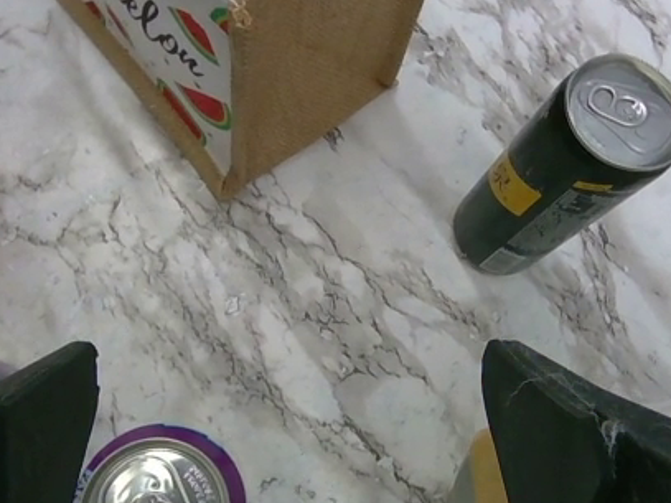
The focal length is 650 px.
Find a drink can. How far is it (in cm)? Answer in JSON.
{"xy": [615, 126], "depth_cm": 26.1}
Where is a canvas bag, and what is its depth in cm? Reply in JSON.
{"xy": [253, 48], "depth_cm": 26.9}
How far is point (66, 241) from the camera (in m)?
0.37
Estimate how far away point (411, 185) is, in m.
0.40
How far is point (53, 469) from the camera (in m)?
0.12
